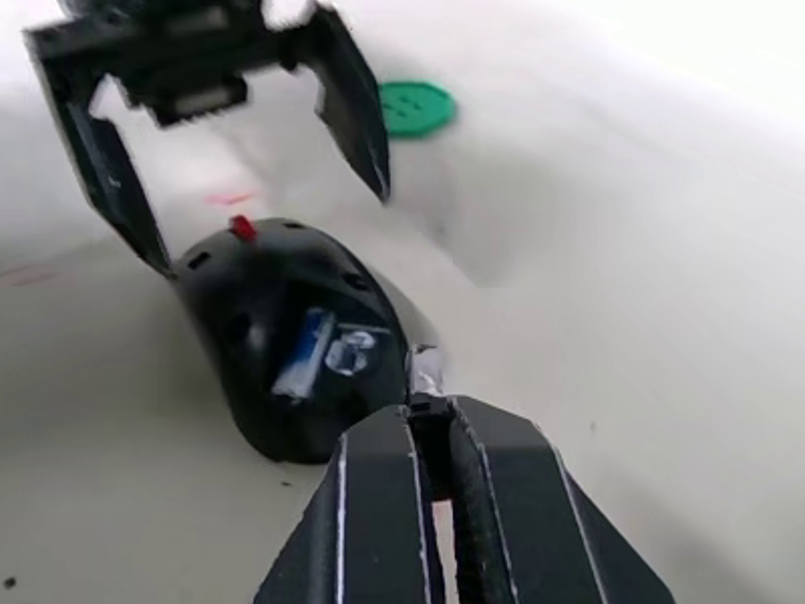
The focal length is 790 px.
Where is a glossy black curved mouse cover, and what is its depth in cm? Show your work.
Pixel: (298, 325)
Edge pixels: (216, 367), (386, 294)
Apparent size = √((386 - 216)² + (367 - 294)²) = 185 px
Actual size ≈ 5.8 cm
Distance from the camera = focal length · actual size / apparent size = 790 · 5.8 / 185 = 24.8 cm
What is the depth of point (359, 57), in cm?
25.9
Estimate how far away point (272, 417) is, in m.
0.230
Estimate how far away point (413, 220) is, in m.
0.310
